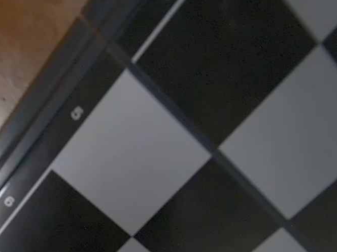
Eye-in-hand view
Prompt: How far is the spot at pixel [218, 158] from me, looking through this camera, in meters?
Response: 0.090 m

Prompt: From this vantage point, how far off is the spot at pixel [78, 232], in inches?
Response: 3.3 in

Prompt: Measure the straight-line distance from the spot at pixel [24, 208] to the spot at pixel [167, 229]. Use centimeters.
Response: 3.8 cm

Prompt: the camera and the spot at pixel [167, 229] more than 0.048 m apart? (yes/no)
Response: Yes

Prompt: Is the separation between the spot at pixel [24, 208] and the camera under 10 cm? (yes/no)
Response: Yes

